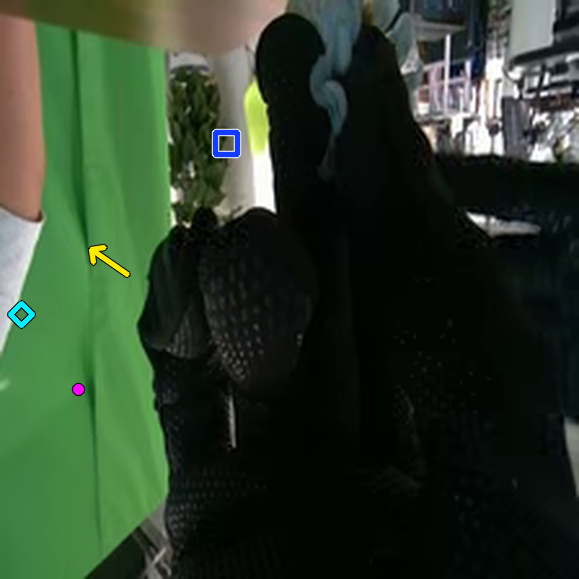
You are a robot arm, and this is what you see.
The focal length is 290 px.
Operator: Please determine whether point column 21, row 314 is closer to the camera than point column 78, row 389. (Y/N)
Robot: Y
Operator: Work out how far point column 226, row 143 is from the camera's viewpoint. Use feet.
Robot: 6.6 ft
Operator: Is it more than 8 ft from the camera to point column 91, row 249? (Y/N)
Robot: N
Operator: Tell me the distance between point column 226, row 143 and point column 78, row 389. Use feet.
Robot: 3.9 ft
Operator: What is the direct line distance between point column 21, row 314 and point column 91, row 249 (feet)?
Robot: 0.9 ft
